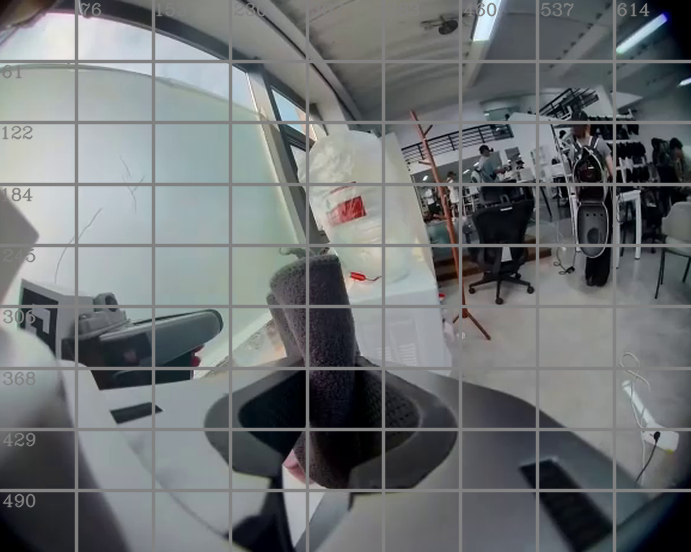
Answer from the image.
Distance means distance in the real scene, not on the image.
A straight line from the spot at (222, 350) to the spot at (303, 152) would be 155.2 cm long.
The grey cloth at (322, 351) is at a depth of 8.5 cm.
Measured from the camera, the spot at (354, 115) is 221.4 cm away.
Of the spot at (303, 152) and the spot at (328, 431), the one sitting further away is the spot at (303, 152).
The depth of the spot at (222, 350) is 55.5 cm.
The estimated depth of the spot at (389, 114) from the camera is 235.9 cm.
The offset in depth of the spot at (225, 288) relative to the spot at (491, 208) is -49.3 cm.
